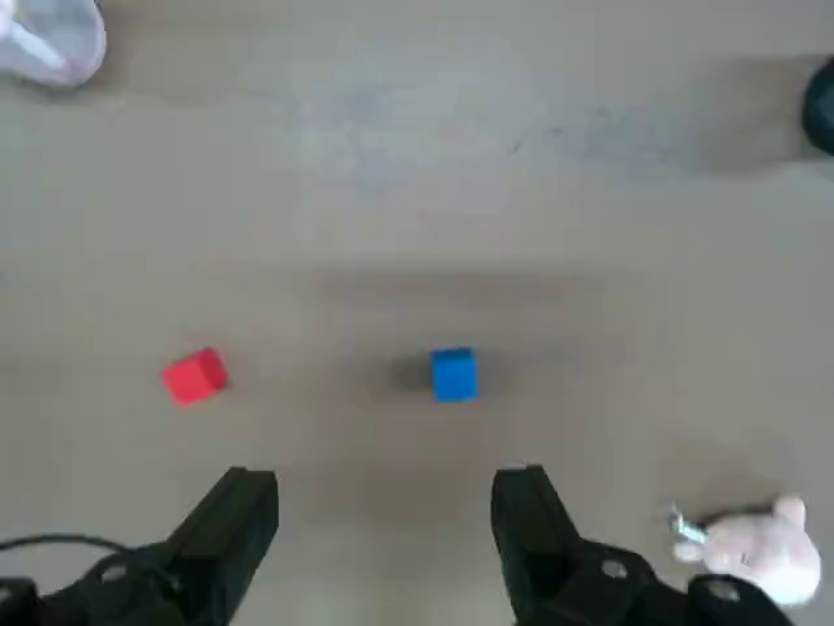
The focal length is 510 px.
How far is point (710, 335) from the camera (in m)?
0.452
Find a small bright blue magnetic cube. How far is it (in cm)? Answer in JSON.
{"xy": [452, 364], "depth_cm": 42.3}
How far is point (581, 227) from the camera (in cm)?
43.0
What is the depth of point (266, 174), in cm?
41.9
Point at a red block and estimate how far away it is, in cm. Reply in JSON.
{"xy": [196, 377], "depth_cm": 42.4}
